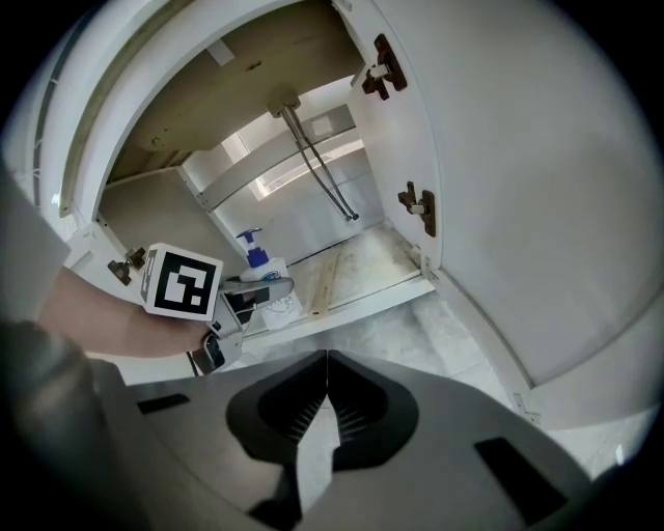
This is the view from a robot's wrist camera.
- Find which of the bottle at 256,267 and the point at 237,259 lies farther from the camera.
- The point at 237,259
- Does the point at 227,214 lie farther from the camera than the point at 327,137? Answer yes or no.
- Yes
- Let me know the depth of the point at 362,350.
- 42.8 cm
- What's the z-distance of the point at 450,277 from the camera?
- 18.8 cm
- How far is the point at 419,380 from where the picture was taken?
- 6.1 cm
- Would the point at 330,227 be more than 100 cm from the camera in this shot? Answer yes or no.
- No
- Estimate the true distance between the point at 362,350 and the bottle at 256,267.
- 37.2 cm
